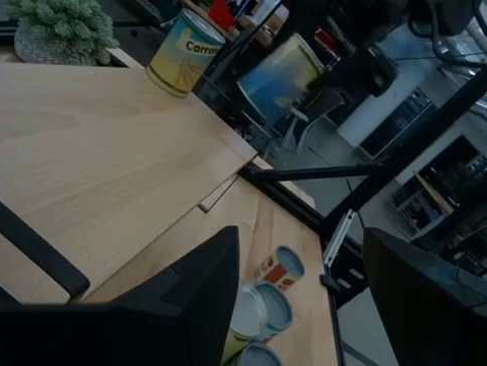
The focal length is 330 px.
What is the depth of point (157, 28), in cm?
338.8
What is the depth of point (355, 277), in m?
0.88
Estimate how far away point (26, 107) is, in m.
0.25
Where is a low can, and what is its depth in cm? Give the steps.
Position in the image: (194, 42)
Opposite edges: (164, 41), (205, 68)
Span in pixels = √((205 - 164)² + (68 - 41)²) = 49 px
Real span ≈ 6.2 cm
Distance from the camera = focal length · real span / span in pixels = 330 · 6.2 / 49 = 41.8 cm
